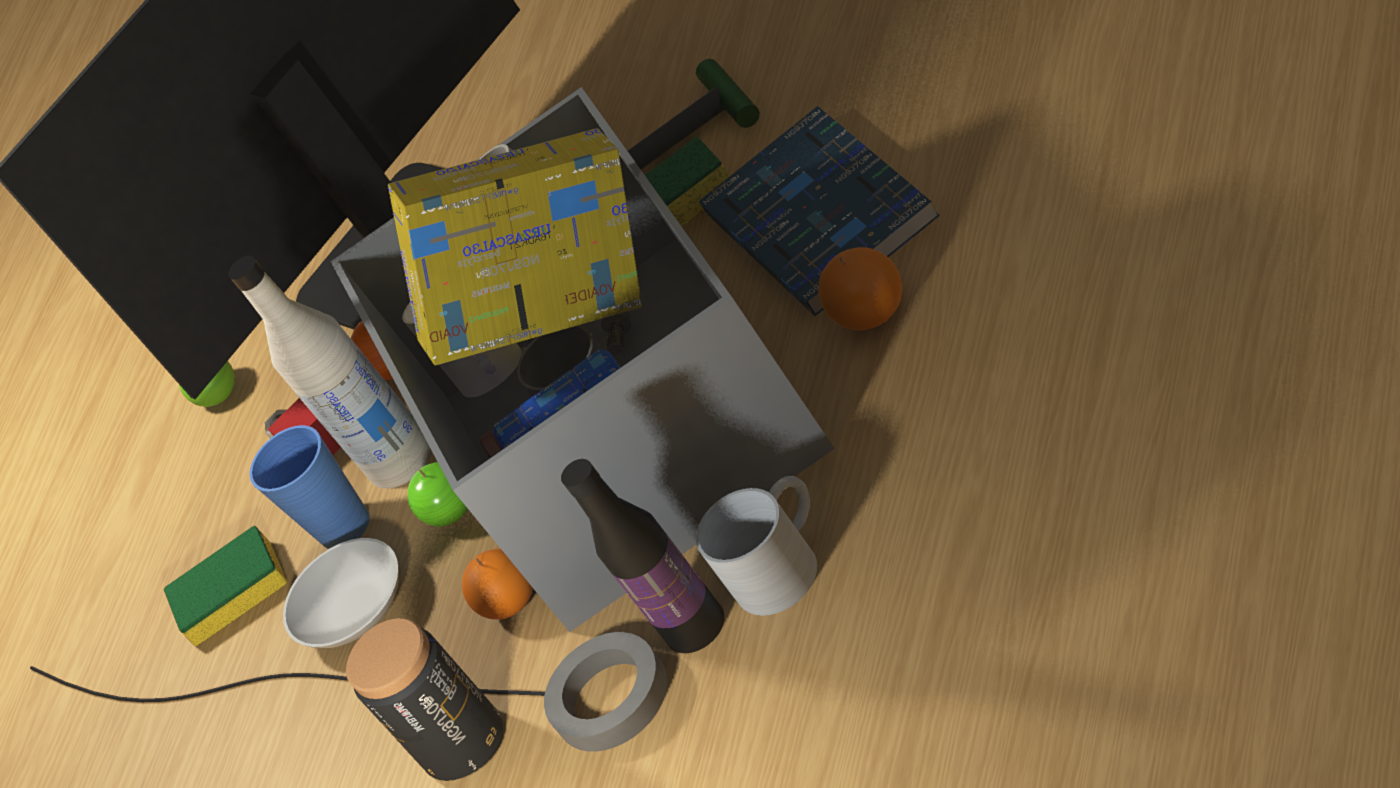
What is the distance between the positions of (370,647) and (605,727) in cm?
22.2

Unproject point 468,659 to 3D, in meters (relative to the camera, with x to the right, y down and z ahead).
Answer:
(-0.218, 0.250, 2.939)

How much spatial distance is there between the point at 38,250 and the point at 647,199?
3.087 feet

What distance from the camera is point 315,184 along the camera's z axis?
10.814ft

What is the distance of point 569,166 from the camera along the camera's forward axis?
9.414 feet

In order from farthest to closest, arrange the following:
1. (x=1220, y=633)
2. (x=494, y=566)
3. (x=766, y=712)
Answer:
(x=494, y=566)
(x=766, y=712)
(x=1220, y=633)

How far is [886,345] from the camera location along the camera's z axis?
2.954 m

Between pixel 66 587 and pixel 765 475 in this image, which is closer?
pixel 765 475

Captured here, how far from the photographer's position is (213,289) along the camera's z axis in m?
3.235

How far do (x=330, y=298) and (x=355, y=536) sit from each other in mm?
368

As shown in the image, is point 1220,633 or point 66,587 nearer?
point 1220,633

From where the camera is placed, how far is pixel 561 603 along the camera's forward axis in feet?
9.440

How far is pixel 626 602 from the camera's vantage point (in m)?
2.892

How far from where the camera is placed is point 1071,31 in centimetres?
312.5

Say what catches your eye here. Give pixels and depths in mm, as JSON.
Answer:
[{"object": "box", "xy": [516, 245], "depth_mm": 2884}]

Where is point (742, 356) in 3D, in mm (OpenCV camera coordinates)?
(38, -34, 2796)

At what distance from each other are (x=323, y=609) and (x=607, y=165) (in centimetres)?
54.5

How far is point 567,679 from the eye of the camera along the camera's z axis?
2.829m
